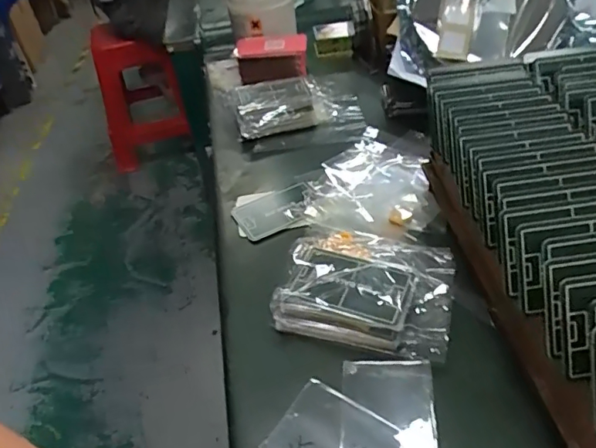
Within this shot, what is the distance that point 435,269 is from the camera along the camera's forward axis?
1.255 feet

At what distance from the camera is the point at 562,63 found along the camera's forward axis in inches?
16.21

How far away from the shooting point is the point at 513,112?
36.8 cm

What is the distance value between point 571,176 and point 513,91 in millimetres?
115

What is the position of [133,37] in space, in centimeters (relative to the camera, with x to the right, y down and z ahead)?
(-55.7, -63.0, 168.5)

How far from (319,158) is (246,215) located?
106 mm

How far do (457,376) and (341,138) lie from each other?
1.021 feet

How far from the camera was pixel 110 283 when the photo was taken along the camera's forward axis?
4.840 ft

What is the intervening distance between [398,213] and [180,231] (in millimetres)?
1352

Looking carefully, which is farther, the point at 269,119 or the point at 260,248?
the point at 269,119

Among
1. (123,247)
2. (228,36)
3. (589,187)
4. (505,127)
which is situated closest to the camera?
(589,187)

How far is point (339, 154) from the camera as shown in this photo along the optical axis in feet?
1.761

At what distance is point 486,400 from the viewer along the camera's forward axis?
0.309 meters

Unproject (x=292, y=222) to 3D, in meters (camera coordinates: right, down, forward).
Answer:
(-0.005, -0.001, 0.464)

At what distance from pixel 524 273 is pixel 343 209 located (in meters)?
0.202

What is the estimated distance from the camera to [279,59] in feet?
2.137

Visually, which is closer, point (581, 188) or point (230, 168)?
point (581, 188)

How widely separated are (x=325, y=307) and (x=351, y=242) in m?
0.075

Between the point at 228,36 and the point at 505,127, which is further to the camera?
the point at 228,36

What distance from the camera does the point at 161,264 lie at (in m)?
1.580

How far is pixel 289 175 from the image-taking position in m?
0.508

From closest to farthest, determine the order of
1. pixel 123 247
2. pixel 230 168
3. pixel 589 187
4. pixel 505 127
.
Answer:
pixel 589 187 → pixel 505 127 → pixel 230 168 → pixel 123 247

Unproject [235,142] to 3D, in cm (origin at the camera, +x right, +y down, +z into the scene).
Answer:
(-7.1, -9.2, 56.6)
